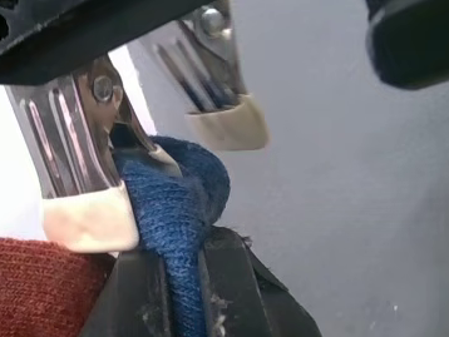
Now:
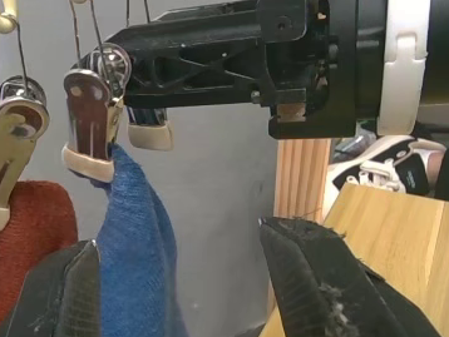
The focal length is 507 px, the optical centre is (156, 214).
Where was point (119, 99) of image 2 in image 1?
moved
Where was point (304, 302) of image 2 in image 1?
on the gripper
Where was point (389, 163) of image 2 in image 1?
out of view
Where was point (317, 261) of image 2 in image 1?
on the gripper
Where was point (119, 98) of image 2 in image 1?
moved
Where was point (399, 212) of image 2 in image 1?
out of view
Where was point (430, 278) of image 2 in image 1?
out of view
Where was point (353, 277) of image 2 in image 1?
on the gripper
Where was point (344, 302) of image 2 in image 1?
on the gripper
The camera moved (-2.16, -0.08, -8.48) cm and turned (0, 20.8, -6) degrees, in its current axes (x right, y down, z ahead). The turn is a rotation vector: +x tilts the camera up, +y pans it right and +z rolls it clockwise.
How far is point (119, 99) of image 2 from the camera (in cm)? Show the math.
In image 1: it moved, so can't triangulate
Depth ~ 15.7 cm
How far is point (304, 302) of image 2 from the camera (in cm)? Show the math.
In image 1: it moves with the camera, so can't triangulate
Depth ~ 8.1 cm
